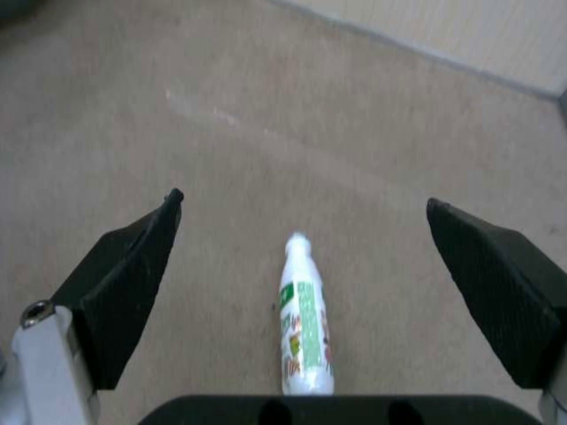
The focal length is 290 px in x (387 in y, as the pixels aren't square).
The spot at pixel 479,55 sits 26.9 inches from the camera.
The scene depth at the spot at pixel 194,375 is 10.5 inches.
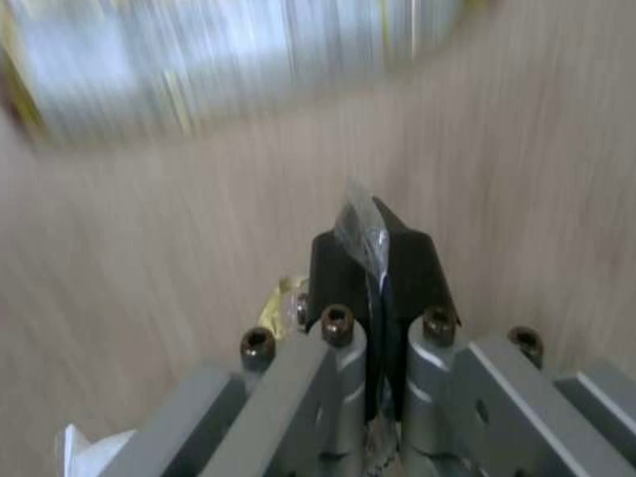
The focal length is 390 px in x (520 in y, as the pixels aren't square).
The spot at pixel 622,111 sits 5.2 inches from the camera.
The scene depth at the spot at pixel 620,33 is 5.4 inches.
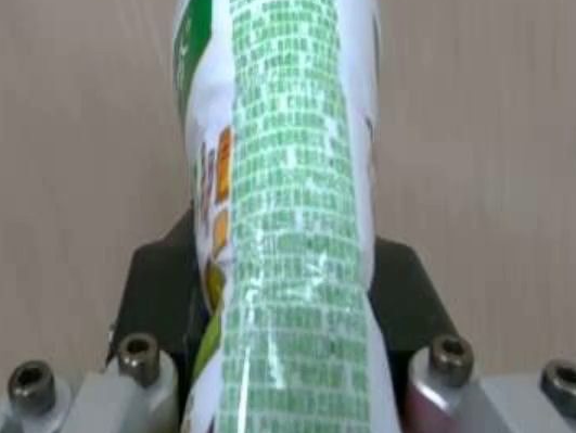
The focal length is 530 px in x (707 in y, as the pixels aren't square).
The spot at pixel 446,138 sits 14.5 inches from the camera.
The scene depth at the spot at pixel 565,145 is 15.2 inches.
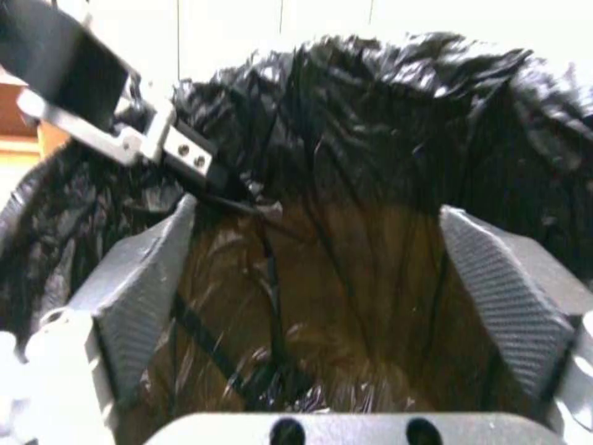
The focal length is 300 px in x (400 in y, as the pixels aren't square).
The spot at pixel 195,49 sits 64.0 inches from the camera.
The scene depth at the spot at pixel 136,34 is 60.7 inches.
